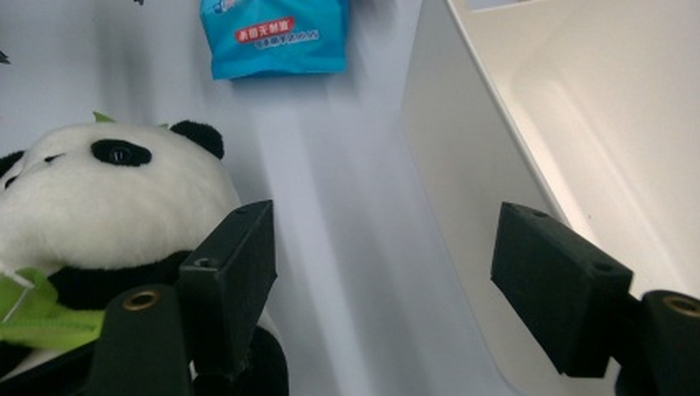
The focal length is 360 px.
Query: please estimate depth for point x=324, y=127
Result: 311 mm
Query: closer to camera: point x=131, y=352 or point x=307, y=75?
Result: point x=131, y=352
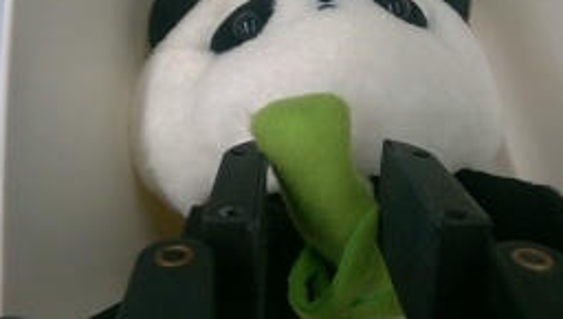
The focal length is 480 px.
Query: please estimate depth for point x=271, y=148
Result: 101 mm
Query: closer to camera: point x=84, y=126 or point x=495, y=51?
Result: point x=84, y=126
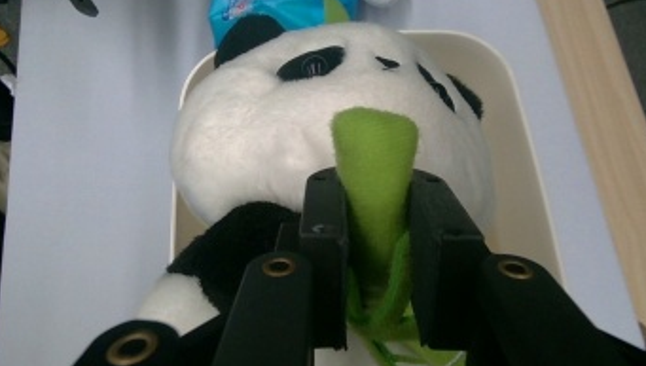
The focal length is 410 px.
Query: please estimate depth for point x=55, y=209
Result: 352 mm
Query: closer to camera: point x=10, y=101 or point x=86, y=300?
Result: point x=86, y=300
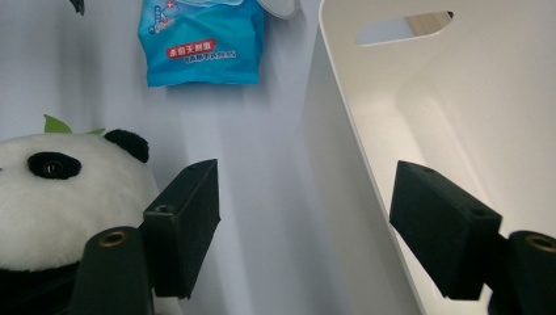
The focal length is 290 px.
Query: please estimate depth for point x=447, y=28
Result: 238 mm
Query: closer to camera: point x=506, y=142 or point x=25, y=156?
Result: point x=25, y=156
